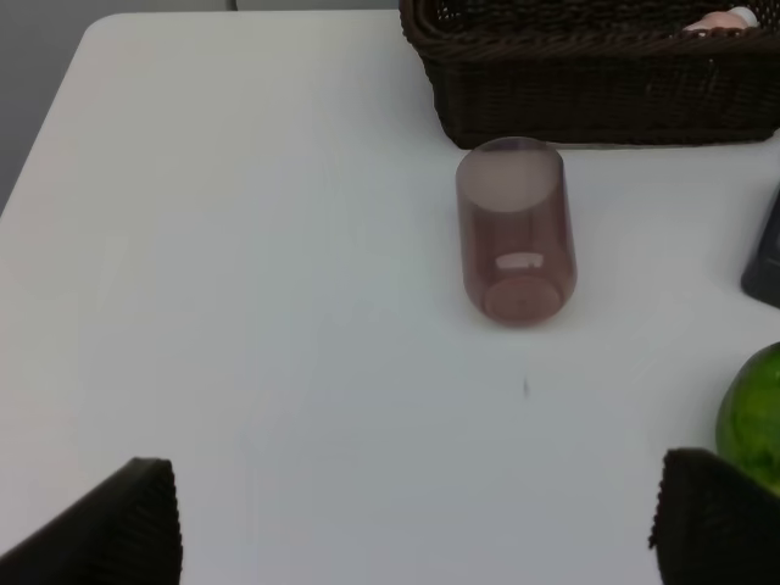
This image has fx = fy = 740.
How wide should I open the fingers to get around the cup (inches)? Digits only.
2.4
The cup or the dark basket, which one's closer?
cup
Looking at this picture, how long is the cup (inches)? Digits only.
4.4
What's the 3D distance the dark basket seen at (573, 98) to the cup seen at (516, 232) (inches)? Digits only.
4.7
